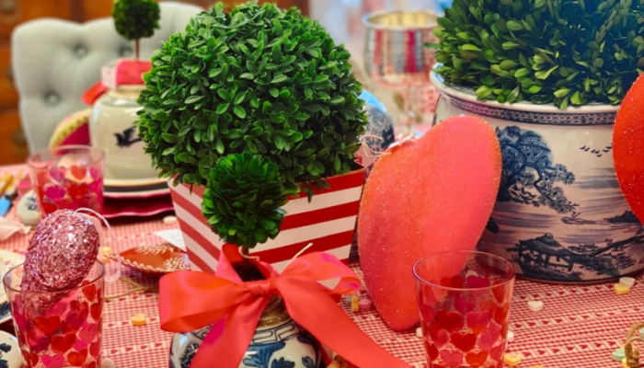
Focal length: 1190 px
The estimated distance from the heart-patterned drinking glass @ (x=67, y=178) to the pink decorative ball @ (x=61, y=252) is 36.6 cm.
The estimated distance from the red and white striped planter @ (x=295, y=226) to the green topiary ball @ (x=245, y=200) is 20.8 cm.
The estimated distance from the point at (x=73, y=309) to the point at (x=247, y=220) is 20.2 cm.
The estimated distance from the point at (x=419, y=32) to the point at (x=480, y=74) is 51.4 cm.
The red and white striped planter @ (x=295, y=226) has a depth from the camera of 115.8 cm.
